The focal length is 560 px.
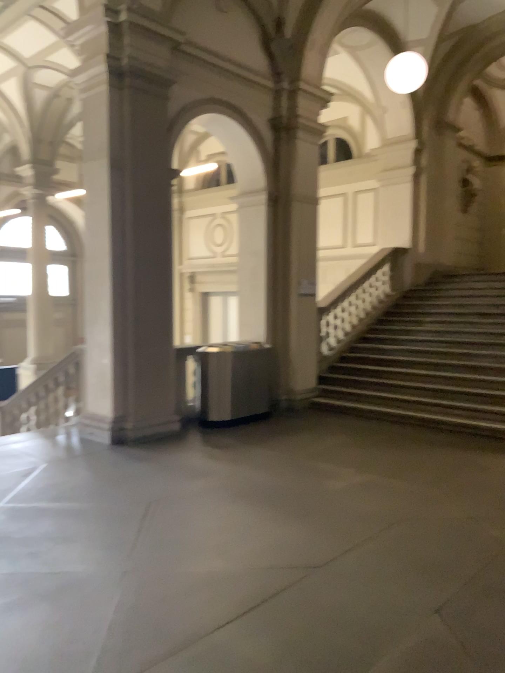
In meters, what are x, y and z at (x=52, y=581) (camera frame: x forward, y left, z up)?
(3.16, 1.11, -1.41)

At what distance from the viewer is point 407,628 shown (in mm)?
2727

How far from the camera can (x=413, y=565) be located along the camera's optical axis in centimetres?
336

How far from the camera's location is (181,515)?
13.5ft

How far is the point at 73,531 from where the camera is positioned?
3832 millimetres

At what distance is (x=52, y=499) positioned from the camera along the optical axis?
14.5 feet

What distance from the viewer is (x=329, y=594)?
3.04 meters

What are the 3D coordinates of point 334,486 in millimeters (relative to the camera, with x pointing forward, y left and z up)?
(4738, -694, -1320)

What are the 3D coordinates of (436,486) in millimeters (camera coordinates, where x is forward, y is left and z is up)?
(4723, -1550, -1316)

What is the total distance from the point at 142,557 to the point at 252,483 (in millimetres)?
1521

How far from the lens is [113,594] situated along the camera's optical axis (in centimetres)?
302

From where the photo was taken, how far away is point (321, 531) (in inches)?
152

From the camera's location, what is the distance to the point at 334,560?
3.43m

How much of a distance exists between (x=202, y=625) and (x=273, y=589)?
50cm
